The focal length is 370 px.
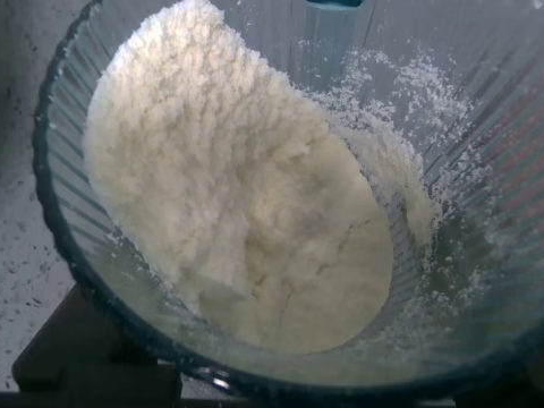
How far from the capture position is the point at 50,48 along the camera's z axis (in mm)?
191

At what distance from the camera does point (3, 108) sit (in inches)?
6.87

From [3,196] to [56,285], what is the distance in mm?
48

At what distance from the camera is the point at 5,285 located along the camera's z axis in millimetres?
148

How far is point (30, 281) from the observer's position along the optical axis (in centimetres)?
15.0

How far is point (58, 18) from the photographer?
0.652ft

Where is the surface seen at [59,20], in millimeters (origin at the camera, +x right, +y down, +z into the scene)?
(-117, -100, 198)

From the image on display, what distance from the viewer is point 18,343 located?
0.14m

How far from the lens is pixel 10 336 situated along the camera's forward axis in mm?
142

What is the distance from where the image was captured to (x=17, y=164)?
0.17 m

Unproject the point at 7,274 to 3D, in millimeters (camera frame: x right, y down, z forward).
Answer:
(-110, 30, 149)

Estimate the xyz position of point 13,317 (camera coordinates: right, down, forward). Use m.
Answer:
(-0.105, 0.046, 0.144)

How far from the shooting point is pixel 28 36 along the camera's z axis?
0.19 meters
